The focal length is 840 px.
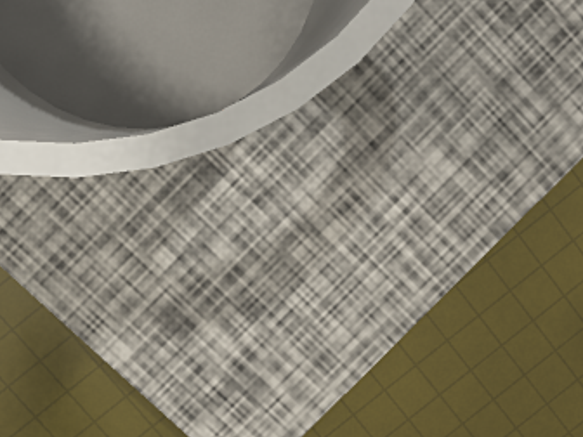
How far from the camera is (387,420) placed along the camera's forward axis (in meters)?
0.190

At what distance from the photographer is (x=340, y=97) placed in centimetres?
17.8

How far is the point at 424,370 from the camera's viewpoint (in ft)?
0.623

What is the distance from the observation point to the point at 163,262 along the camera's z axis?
17.8cm

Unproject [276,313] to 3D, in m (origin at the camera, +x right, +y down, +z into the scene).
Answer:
(-0.003, 0.021, 0.182)

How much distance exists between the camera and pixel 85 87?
168 mm

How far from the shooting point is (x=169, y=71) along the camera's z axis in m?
0.169

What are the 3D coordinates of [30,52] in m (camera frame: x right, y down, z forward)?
(-0.052, -0.033, 0.166)

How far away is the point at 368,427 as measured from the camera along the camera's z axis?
0.190 m

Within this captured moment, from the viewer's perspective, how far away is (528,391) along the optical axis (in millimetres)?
193

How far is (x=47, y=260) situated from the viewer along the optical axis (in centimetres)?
17.5
